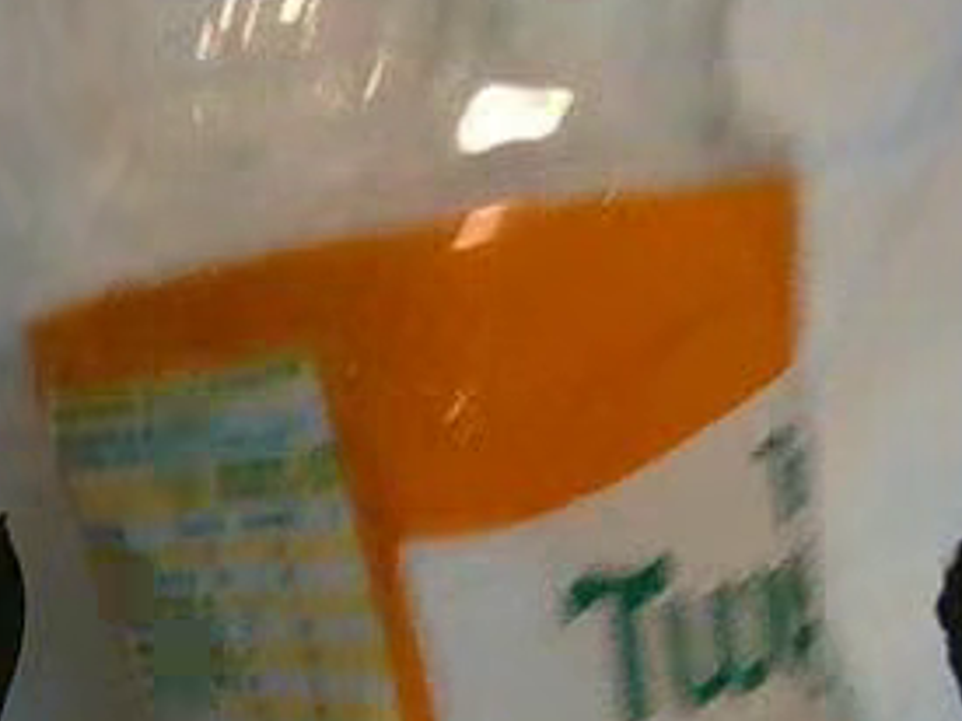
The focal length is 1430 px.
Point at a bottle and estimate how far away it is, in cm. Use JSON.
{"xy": [484, 495], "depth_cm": 8.8}
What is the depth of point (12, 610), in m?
0.102
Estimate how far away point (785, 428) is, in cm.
9.8
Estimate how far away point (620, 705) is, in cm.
9.1
